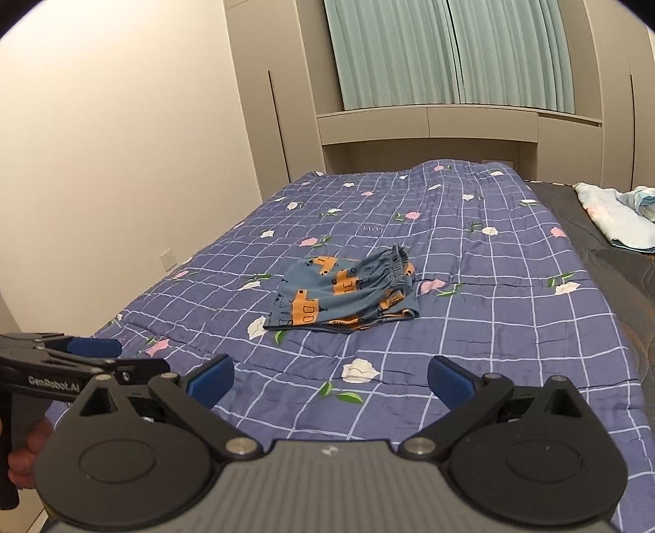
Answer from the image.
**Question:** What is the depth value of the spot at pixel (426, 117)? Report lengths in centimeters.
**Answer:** Around 152.8 centimeters.

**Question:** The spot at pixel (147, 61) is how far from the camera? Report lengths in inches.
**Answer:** 42.0 inches or so.

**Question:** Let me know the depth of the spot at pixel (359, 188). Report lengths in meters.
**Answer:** Looks like 1.156 meters.

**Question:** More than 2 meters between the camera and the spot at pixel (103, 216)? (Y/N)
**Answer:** N

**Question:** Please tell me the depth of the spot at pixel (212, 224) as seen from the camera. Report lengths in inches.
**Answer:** 70.1 inches.

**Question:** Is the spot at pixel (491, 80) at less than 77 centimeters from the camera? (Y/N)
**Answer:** N

